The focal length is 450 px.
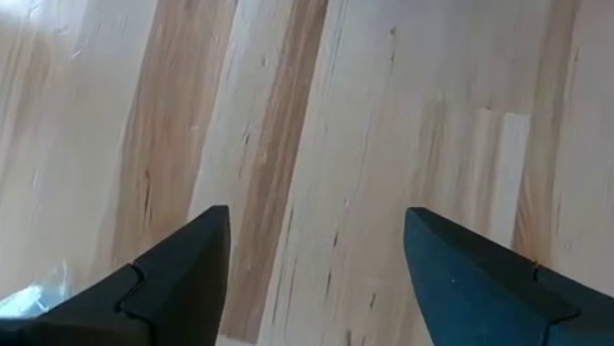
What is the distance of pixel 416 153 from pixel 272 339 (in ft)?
0.316

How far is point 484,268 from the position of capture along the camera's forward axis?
7.5 centimetres

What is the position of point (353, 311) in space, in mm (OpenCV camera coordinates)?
(18, 55, 183)

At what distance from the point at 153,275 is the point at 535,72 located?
167 millimetres

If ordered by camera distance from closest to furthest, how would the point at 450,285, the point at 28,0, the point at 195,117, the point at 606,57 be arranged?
1. the point at 450,285
2. the point at 606,57
3. the point at 195,117
4. the point at 28,0

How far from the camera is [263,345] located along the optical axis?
0.618 ft

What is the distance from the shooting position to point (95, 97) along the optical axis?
0.726 ft

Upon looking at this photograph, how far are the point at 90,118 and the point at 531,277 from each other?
0.211m

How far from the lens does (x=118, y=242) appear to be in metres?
0.208

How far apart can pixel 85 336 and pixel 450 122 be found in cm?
16.6

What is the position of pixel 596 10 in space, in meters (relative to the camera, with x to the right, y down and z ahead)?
(0.111, -0.063, 0.178)

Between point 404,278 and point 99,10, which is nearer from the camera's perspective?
point 404,278

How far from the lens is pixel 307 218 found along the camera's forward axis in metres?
0.191

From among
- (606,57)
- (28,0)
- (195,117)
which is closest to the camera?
(606,57)

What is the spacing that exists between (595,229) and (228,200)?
5.59 inches

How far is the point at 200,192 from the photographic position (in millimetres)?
203

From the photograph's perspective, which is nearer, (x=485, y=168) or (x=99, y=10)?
(x=485, y=168)

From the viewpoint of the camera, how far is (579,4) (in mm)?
179

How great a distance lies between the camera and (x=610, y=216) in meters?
0.169

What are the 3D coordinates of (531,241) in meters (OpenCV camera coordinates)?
(0.082, 0.025, 0.173)

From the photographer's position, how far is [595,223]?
169 mm

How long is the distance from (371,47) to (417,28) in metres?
0.020

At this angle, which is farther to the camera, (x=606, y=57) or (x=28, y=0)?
(x=28, y=0)
